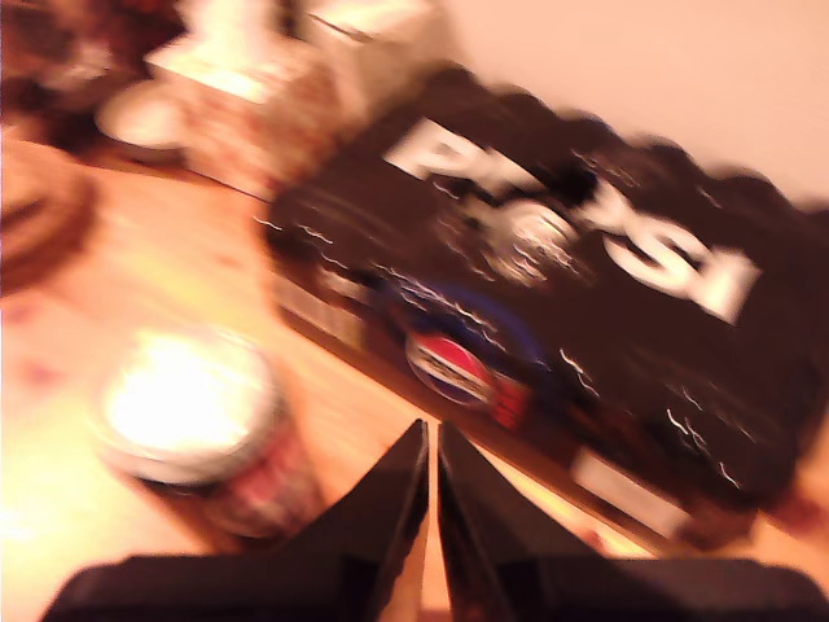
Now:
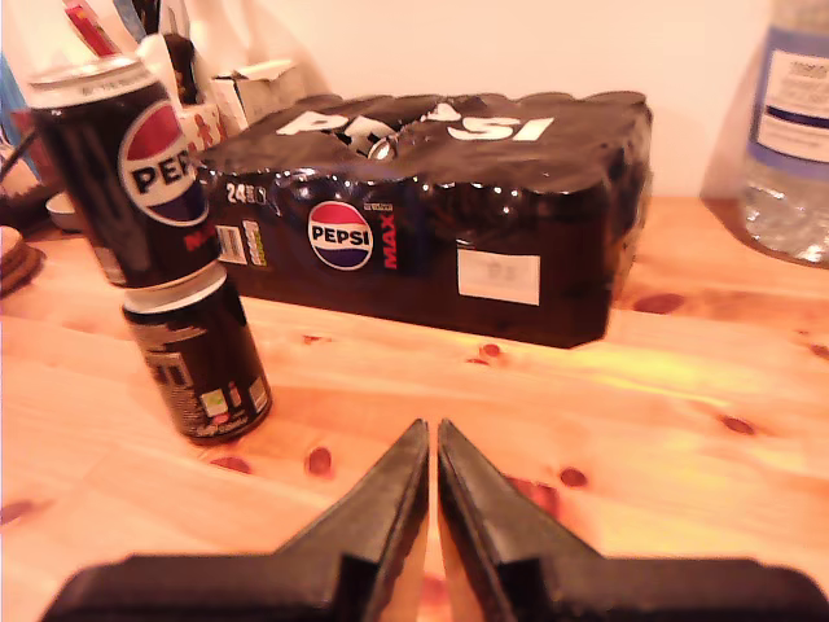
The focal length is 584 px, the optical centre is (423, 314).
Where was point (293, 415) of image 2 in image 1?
hidden
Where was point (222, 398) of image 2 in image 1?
hidden
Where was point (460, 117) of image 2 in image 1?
[626, 215]
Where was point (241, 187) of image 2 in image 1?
[341, 280]
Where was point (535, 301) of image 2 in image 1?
[666, 535]
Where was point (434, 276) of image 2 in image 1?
[551, 454]
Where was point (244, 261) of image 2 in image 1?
[331, 332]
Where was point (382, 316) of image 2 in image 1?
[477, 442]
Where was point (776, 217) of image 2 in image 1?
out of view
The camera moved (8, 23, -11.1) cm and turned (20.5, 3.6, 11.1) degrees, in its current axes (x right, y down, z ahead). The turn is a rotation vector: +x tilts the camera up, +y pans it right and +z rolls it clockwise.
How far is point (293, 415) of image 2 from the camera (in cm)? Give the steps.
Same point in image 1: hidden, so can't triangulate
Depth by eye ≈ 39.9 cm
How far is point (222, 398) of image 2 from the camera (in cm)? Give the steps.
Same point in image 1: hidden, so can't triangulate
Depth by eye ≈ 36.5 cm
